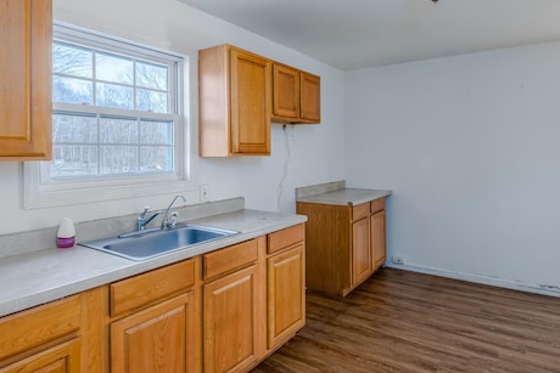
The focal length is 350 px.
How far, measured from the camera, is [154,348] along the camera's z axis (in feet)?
5.50

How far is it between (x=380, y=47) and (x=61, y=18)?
8.63 feet

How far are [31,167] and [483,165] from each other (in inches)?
146

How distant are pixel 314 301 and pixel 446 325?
1127mm

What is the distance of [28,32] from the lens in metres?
1.48

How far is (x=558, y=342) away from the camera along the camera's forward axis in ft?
8.10

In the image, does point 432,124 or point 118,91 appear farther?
point 432,124

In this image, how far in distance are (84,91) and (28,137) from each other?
2.10 ft

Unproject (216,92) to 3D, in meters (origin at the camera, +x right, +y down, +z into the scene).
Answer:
(-0.44, -0.66, 2.46)

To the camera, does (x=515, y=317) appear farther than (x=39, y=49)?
Yes

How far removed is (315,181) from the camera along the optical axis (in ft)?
12.8

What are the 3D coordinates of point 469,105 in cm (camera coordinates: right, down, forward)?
(199, -86, 351)

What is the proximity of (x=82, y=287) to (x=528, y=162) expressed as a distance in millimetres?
3689

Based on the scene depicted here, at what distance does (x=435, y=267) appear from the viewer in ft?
12.7

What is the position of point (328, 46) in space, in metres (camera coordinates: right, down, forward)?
(0.48, -1.38, 3.34)

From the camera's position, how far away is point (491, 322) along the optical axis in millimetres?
2779

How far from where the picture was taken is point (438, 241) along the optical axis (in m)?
3.82

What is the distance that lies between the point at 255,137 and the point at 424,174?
2191mm

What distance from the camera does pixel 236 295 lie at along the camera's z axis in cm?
209

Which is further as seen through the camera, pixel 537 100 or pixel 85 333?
pixel 537 100

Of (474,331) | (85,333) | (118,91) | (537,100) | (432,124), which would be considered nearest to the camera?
(85,333)

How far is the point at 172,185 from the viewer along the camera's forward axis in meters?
2.43

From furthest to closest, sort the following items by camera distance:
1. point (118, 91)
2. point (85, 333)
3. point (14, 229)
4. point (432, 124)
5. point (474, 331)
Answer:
1. point (432, 124)
2. point (474, 331)
3. point (118, 91)
4. point (14, 229)
5. point (85, 333)
